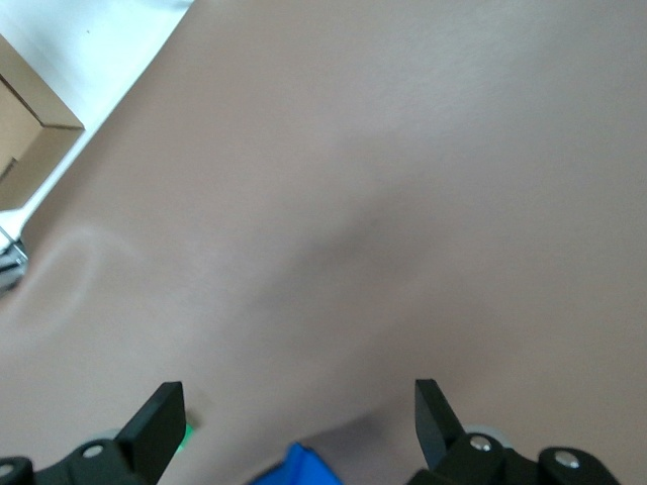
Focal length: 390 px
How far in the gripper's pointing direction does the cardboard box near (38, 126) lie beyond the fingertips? 280 millimetres more.
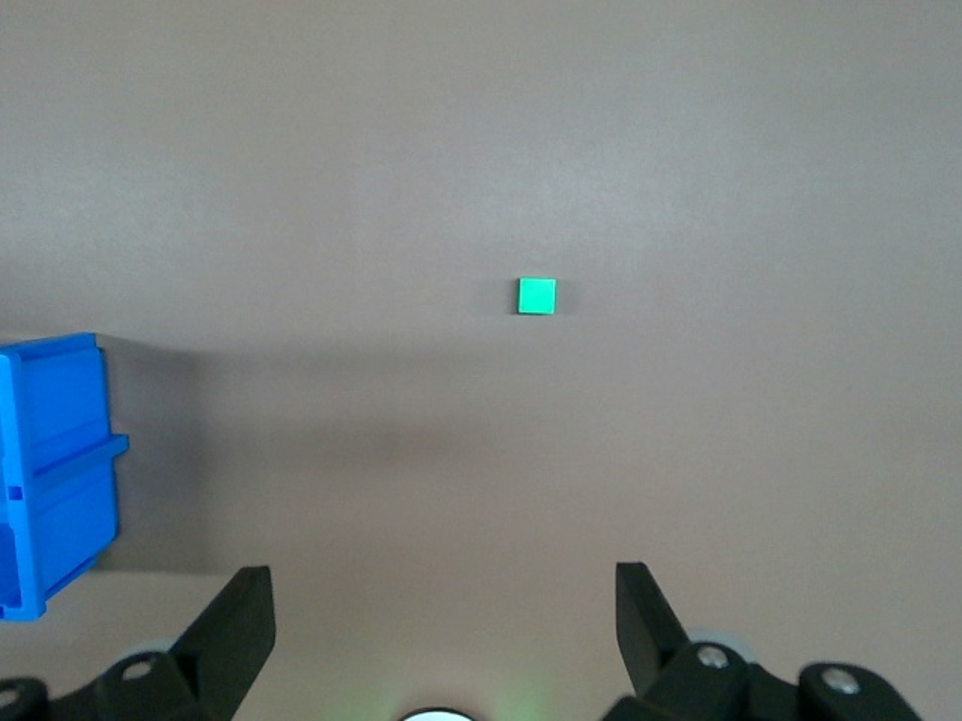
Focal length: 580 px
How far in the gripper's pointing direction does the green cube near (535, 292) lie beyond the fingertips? 434 millimetres more.
